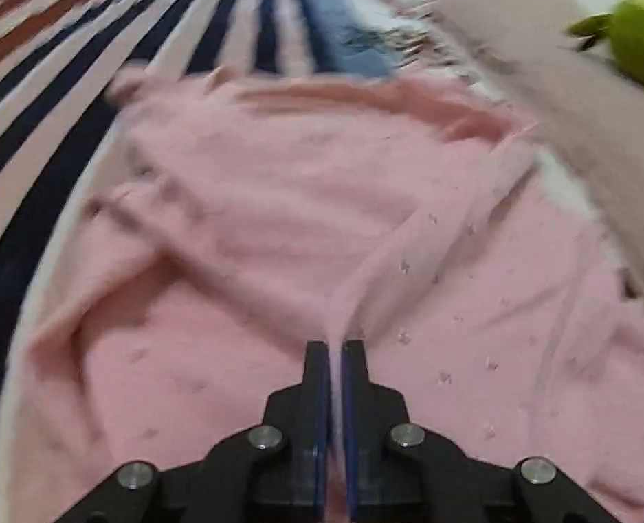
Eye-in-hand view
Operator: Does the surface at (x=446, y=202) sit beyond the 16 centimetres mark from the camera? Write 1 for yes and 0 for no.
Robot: 1
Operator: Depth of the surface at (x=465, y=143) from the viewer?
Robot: 30.7 centimetres
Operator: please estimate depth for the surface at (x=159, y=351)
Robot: 14.4 centimetres
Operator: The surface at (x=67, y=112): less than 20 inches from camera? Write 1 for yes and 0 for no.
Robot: 1
